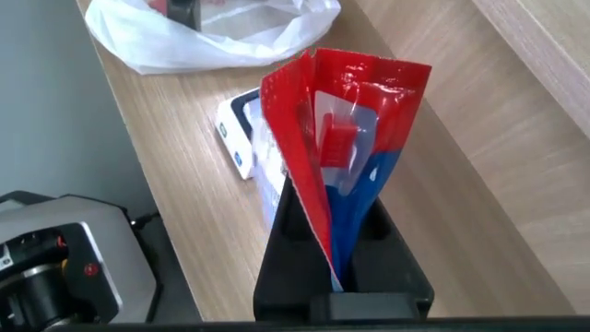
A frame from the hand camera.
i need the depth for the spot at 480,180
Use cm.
50.0 cm

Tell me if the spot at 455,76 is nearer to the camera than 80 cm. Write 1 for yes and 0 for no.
1

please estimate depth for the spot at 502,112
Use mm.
437 mm

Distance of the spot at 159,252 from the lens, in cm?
98.7 cm

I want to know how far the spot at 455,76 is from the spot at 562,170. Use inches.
7.8 in

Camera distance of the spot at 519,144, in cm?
43.2 cm

